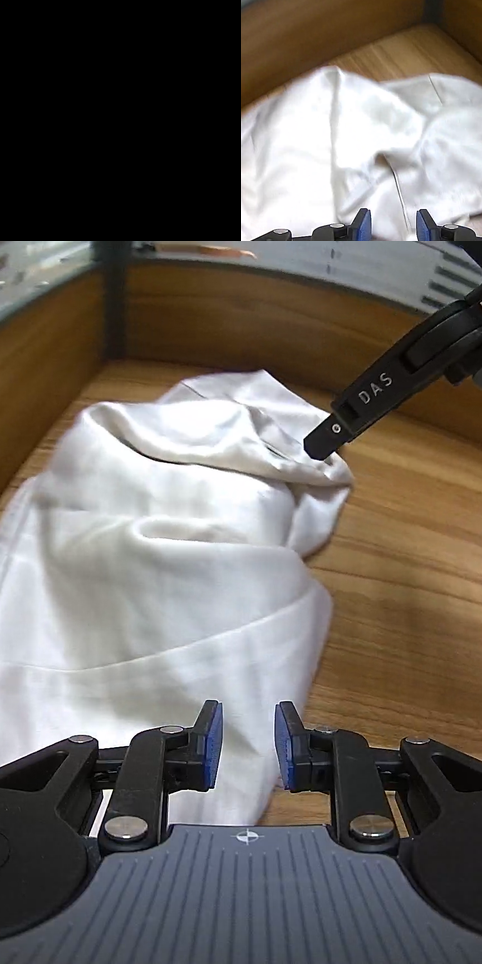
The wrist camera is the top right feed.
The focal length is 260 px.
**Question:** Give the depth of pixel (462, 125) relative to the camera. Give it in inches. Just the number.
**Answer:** 10.2

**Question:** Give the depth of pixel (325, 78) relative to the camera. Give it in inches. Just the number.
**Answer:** 11.9

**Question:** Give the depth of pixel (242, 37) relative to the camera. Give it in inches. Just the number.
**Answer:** 10.1

